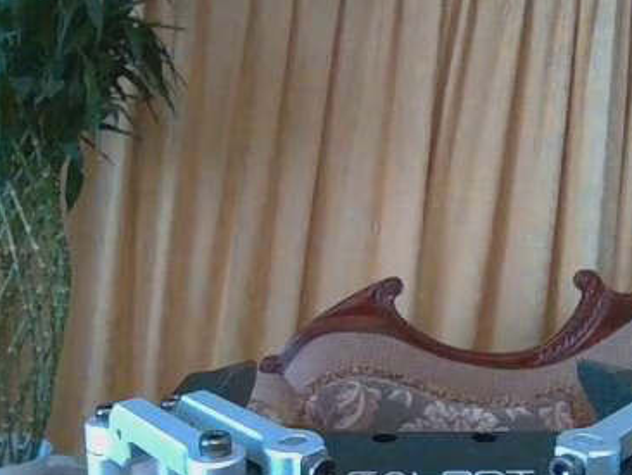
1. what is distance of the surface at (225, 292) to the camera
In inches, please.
100.5
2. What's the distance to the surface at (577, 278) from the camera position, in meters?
1.913
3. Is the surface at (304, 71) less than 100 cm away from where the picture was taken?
No
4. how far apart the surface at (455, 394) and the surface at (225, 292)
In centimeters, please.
108.3
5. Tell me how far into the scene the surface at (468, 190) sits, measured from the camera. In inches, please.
96.3
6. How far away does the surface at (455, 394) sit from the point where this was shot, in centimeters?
173.9
